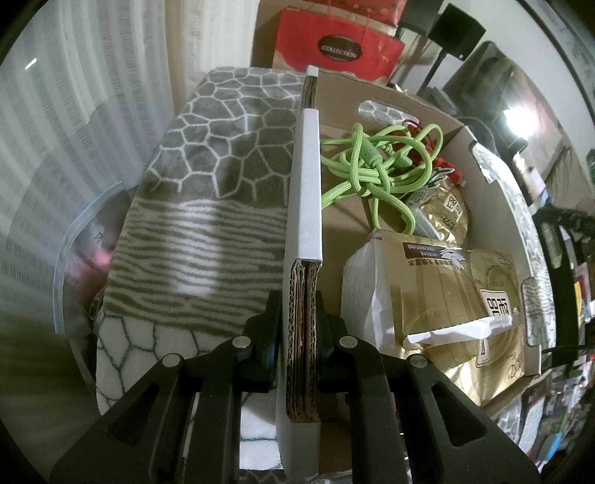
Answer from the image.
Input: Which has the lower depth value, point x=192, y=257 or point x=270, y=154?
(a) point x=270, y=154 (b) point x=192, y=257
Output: b
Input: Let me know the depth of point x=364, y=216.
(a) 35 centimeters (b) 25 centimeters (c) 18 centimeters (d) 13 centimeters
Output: c
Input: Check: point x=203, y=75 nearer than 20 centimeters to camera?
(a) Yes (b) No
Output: b
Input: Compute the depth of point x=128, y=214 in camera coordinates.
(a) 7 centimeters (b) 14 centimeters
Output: b
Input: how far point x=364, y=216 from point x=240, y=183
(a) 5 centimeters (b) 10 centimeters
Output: b
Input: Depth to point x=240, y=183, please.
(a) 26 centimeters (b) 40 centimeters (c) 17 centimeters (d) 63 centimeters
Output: c
